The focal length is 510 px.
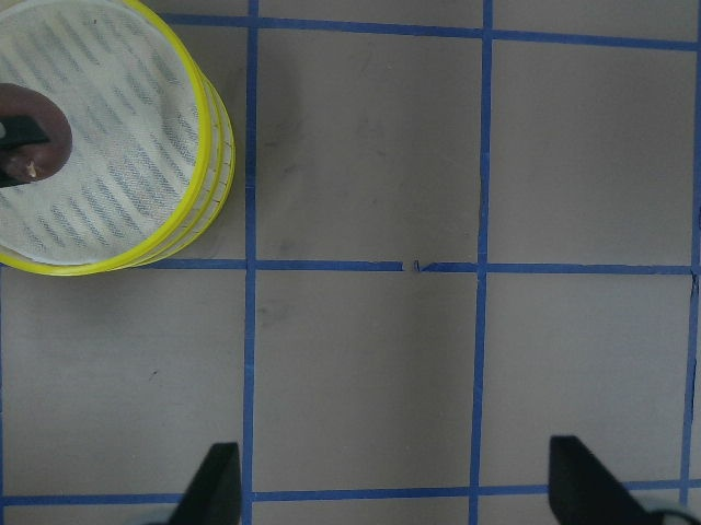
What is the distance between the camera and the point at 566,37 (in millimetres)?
522

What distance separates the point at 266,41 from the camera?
1.635ft

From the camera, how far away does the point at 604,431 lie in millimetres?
550

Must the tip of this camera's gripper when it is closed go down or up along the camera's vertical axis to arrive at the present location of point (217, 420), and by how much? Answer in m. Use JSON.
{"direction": "down", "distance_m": 0.104}

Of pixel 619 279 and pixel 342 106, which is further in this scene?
pixel 619 279

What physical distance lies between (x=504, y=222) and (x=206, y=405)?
0.358 metres

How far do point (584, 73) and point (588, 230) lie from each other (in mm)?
163

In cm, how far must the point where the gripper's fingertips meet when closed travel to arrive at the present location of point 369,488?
41.3

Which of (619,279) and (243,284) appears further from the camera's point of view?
(619,279)

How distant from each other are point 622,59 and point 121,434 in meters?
0.644

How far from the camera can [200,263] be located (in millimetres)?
504

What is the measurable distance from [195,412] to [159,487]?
0.085 metres

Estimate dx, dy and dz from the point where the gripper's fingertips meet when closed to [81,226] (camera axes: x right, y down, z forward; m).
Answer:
(-0.234, -0.086, 0.250)

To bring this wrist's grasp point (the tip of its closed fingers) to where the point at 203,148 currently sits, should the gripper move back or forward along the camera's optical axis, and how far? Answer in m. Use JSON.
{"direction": "forward", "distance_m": 0.218}

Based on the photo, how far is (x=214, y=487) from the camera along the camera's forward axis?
120 mm

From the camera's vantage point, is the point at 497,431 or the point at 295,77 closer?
the point at 295,77

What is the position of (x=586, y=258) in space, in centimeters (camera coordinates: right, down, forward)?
(24.4, -0.1, 53.7)

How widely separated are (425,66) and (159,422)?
450 mm

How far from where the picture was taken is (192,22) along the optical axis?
0.491 m

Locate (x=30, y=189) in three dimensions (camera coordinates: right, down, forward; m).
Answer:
(-0.263, -0.056, 0.405)

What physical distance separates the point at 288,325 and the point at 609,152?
381 millimetres

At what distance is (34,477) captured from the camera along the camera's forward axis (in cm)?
50.1

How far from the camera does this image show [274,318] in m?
0.514

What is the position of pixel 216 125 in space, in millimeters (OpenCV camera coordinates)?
(-116, -110, 416)

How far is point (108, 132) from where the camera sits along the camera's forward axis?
408 millimetres
